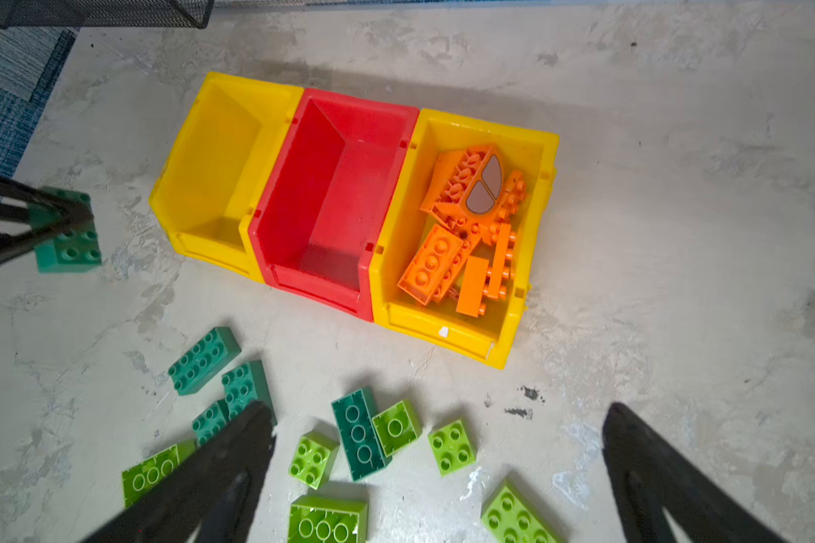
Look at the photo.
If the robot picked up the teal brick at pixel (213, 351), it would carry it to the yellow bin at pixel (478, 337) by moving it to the right in the frame.
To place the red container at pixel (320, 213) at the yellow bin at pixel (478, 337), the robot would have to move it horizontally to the right in the image.
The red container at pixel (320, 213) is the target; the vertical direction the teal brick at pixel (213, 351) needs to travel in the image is up.
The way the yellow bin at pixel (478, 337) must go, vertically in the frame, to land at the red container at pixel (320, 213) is up.
